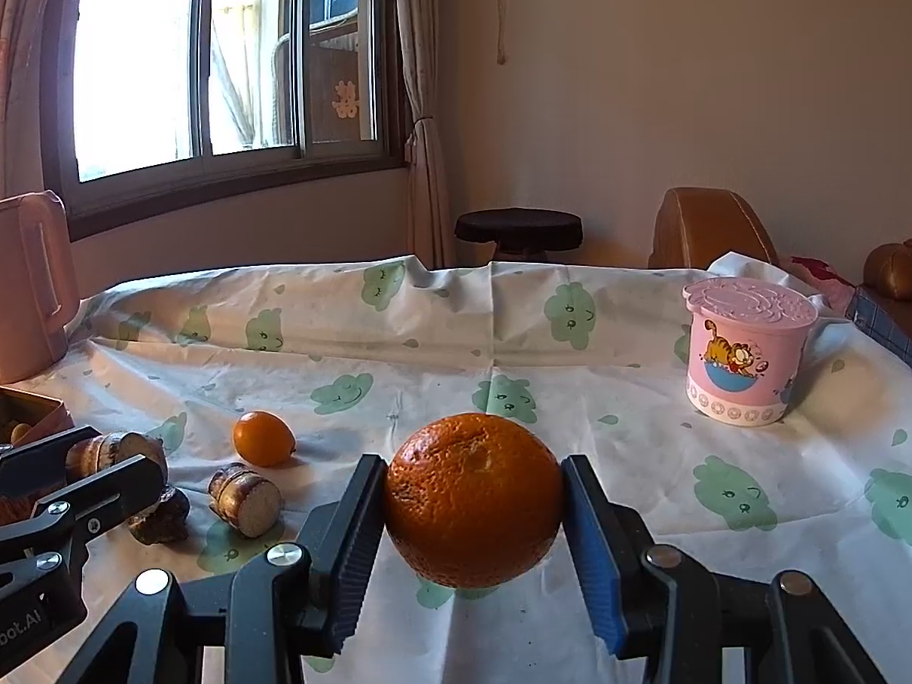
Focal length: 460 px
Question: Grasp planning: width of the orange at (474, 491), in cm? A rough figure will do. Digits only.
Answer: 4

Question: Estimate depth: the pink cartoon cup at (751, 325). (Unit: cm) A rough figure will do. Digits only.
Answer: 25

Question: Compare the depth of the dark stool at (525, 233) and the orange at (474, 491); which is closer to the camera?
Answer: orange

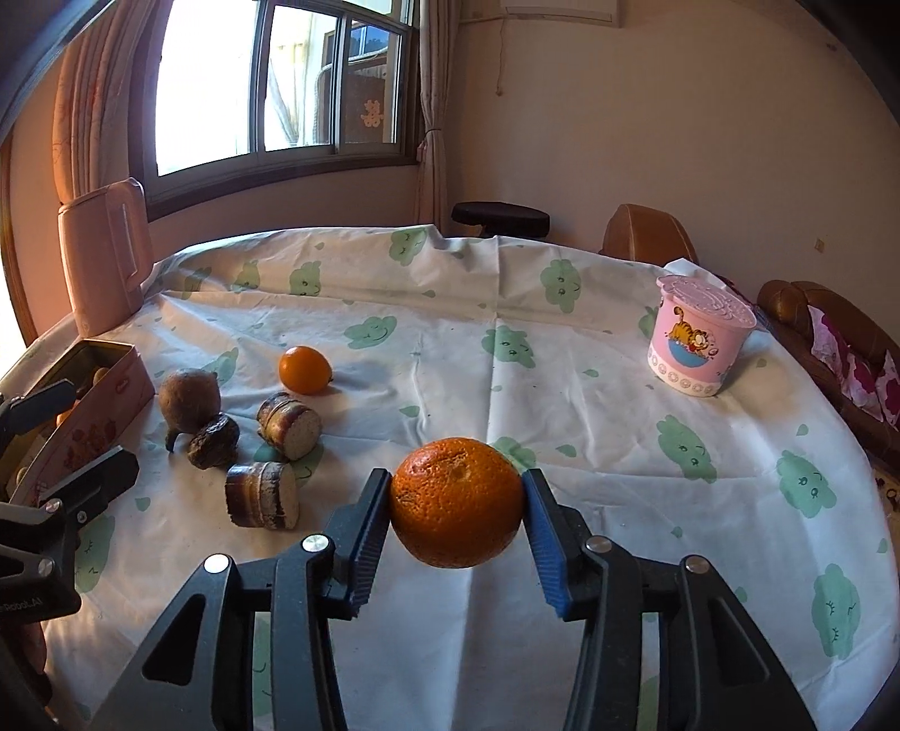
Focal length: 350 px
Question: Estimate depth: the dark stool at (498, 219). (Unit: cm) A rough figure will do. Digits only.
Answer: 178

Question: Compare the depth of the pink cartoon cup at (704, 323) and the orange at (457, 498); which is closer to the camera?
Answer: orange

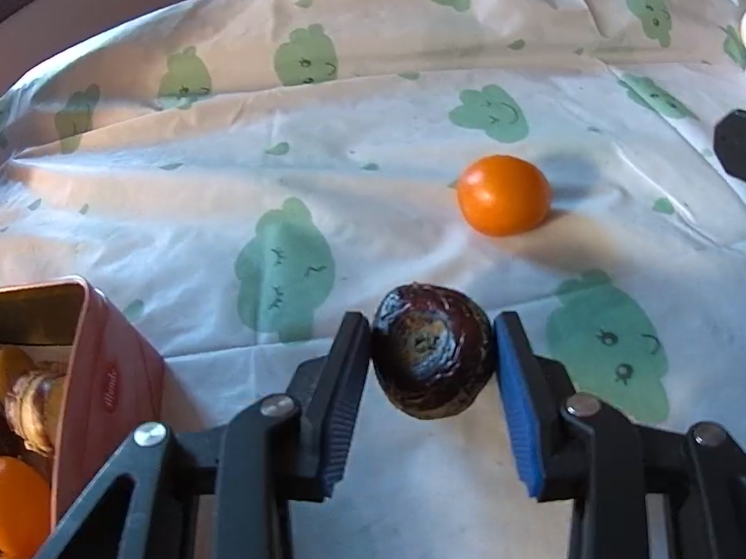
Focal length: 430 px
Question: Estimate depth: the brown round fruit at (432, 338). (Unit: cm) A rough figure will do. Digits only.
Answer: 11

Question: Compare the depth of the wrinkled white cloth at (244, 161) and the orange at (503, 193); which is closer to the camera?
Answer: orange

